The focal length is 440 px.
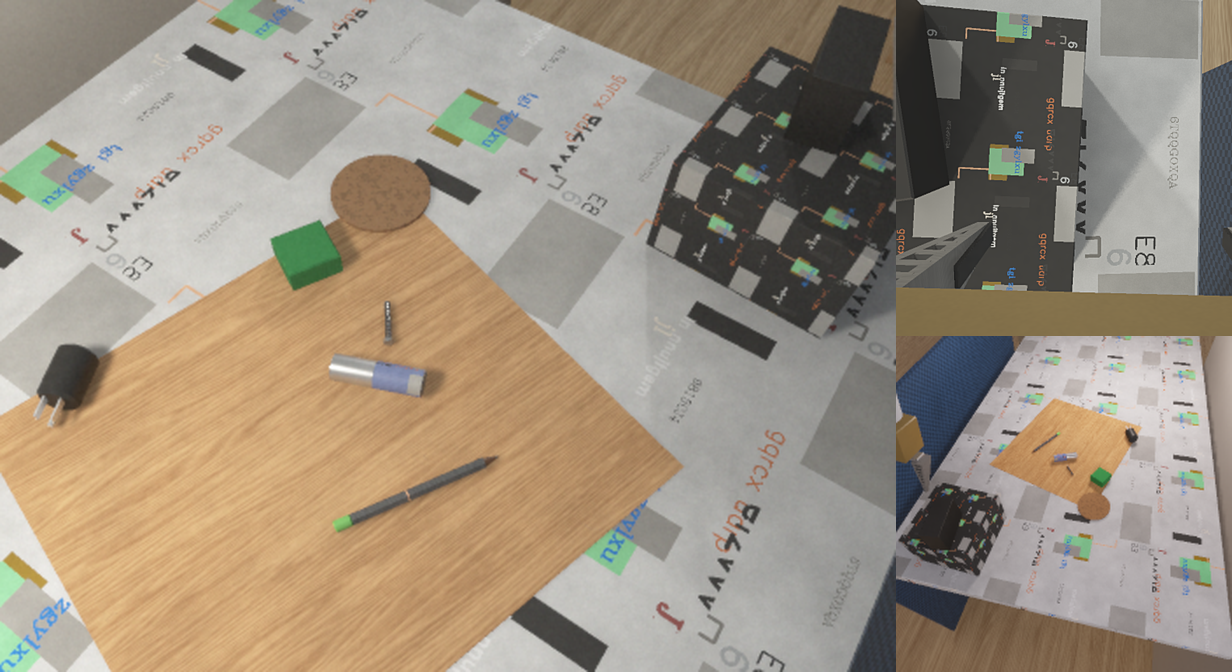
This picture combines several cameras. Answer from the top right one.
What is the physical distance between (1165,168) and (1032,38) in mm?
156

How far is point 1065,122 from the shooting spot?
0.732ft

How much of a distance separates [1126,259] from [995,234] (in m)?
0.138

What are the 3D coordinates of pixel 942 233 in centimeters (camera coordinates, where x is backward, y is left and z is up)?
(-22.3, 6.0, -3.2)

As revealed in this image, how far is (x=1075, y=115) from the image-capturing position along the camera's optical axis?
0.733 ft

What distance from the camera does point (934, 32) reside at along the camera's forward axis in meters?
0.218

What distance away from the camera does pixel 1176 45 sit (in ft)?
1.060

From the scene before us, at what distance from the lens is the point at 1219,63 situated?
127.3cm

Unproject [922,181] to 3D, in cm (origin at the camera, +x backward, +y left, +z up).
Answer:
(-17.5, 5.5, -0.5)

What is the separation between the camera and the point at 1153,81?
32.4 centimetres

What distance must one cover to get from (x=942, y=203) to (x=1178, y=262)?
19.1cm

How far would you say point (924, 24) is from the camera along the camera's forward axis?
0.212 m

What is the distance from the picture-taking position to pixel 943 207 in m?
0.223

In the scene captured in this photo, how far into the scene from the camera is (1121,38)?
1.053ft

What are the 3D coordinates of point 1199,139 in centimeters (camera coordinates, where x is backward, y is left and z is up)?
(-32.8, -10.3, 2.2)
